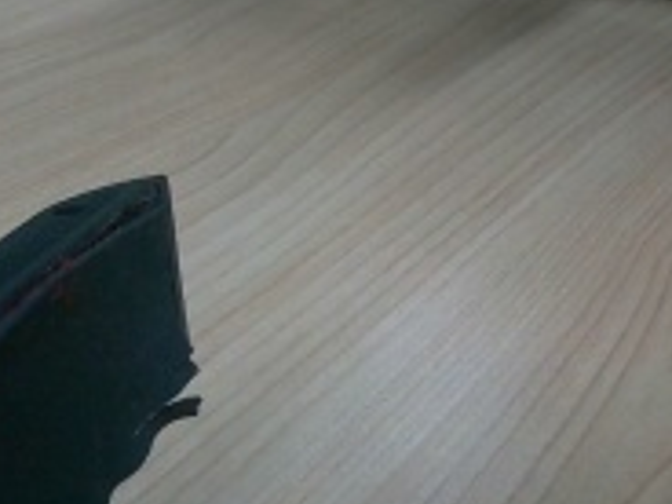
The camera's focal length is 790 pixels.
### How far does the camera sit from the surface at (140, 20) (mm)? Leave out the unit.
270

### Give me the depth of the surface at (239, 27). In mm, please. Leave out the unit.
261

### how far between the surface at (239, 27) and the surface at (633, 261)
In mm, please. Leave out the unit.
153

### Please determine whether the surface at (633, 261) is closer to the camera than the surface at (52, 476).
no

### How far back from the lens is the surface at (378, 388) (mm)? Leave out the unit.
154

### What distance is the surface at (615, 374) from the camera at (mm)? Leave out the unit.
148

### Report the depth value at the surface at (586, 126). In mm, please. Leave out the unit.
206

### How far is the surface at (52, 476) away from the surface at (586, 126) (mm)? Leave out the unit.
167

